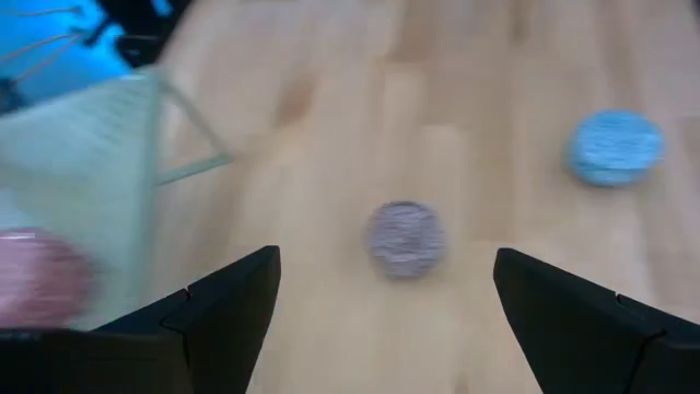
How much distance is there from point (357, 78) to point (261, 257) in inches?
16.00

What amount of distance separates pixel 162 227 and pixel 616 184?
0.469 metres

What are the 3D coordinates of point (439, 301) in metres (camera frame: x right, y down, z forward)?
(0.075, 0.088, 0.310)

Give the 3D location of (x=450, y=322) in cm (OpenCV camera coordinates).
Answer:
(8.2, 10.3, 30.0)

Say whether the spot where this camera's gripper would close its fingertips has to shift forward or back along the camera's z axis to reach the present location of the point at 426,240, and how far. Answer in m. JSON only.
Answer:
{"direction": "forward", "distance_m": 0.188}

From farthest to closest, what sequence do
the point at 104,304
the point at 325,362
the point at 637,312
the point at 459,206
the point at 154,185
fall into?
the point at 459,206 → the point at 325,362 → the point at 154,185 → the point at 104,304 → the point at 637,312

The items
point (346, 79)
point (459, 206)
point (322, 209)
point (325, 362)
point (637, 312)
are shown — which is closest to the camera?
point (637, 312)

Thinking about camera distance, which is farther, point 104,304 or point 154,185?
point 154,185

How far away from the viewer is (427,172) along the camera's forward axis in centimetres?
37.2

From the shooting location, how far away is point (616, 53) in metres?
0.393

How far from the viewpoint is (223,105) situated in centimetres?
49.0

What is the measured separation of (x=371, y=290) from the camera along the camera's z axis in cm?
32.7

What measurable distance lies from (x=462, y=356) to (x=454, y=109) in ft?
0.849

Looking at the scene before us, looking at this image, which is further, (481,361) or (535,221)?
(535,221)

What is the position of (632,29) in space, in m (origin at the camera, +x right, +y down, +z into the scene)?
(0.322, -0.198, 0.404)

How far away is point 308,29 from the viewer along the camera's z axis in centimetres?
53.4

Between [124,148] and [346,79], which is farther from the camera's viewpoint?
[346,79]

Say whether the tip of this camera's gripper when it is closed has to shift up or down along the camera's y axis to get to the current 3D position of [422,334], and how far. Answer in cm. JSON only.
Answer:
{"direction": "down", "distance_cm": 9.5}

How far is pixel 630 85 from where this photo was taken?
36.9cm

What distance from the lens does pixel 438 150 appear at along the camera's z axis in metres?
0.382

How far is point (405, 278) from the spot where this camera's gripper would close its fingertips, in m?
0.225

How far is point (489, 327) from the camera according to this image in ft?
0.956

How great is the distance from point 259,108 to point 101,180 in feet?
0.780

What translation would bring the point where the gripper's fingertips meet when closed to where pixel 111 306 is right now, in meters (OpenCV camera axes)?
(-0.163, 0.048, 0.111)

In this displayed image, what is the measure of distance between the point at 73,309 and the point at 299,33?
1.504 feet

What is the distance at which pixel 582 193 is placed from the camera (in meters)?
0.326

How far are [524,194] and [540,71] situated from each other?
16.4 cm
